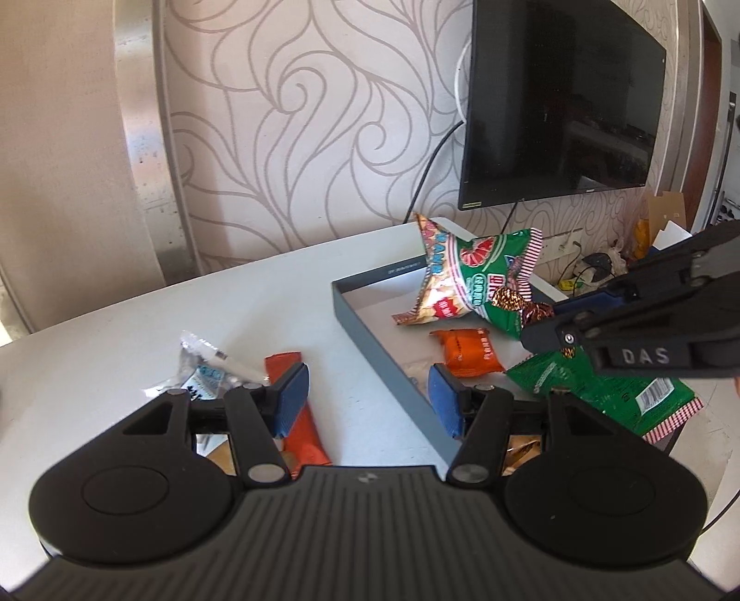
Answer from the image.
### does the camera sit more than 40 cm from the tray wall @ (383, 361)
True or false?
false

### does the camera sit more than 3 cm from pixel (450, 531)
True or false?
true

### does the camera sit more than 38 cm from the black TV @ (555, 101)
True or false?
true

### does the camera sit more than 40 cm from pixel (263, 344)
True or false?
false

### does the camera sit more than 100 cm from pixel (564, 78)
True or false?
false

